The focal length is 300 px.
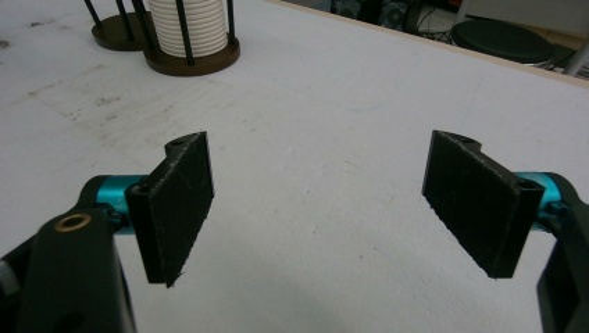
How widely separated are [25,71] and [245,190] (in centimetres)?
29.9

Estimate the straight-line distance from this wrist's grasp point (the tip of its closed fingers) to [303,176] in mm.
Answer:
108

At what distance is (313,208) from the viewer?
0.20 meters

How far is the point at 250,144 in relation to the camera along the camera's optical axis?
245 mm

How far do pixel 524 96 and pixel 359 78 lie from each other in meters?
0.17

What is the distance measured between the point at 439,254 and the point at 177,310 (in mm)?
150

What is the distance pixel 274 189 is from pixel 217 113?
0.347ft

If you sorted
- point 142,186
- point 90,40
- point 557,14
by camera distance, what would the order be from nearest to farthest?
point 142,186, point 90,40, point 557,14

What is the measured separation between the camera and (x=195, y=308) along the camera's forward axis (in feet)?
0.50

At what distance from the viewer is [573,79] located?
34.0cm

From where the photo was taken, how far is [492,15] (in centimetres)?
150.1

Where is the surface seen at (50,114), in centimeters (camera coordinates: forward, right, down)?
(26.7, -21.7, -4.6)

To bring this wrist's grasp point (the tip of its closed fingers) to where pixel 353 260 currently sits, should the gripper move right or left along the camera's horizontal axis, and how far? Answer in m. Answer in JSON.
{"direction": "right", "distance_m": 0.026}

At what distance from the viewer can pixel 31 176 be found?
21.4 centimetres

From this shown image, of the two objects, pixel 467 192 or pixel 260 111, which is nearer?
pixel 467 192

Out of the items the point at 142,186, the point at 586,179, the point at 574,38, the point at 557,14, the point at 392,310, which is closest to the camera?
the point at 142,186

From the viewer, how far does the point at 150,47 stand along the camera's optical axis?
0.34 meters

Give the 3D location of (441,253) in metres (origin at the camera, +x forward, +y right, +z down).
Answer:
(0.180, 0.088, 0.052)

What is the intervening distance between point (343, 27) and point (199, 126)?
285 millimetres

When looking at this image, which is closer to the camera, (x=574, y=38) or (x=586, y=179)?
(x=586, y=179)

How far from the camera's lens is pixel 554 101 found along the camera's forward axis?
0.30 meters

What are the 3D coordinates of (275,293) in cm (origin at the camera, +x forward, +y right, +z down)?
(16.0, -1.0, 6.8)

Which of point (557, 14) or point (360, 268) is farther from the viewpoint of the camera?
point (557, 14)

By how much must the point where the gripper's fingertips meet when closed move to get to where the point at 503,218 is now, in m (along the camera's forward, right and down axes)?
(-0.037, 0.044, 0.007)

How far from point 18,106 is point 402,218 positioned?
1.126ft

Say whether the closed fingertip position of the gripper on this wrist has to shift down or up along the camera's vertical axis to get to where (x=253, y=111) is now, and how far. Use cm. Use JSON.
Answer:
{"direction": "up", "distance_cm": 5.7}

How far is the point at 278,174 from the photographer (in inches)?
8.75
